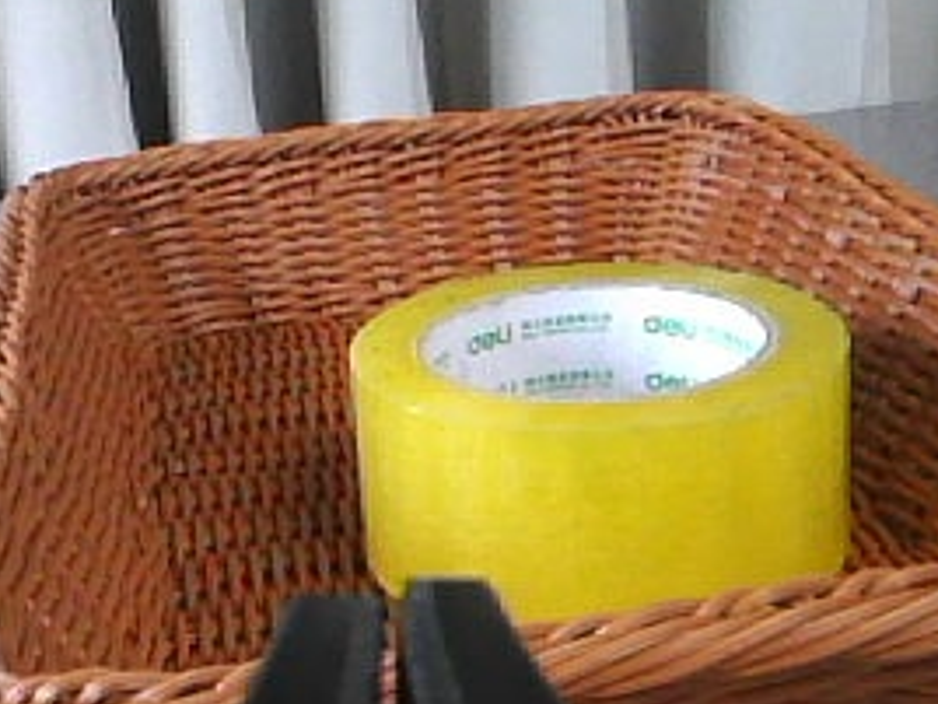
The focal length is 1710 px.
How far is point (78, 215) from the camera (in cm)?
52.2
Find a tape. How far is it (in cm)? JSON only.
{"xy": [582, 436], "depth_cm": 33.1}
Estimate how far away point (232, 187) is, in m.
0.542
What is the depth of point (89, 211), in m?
0.528
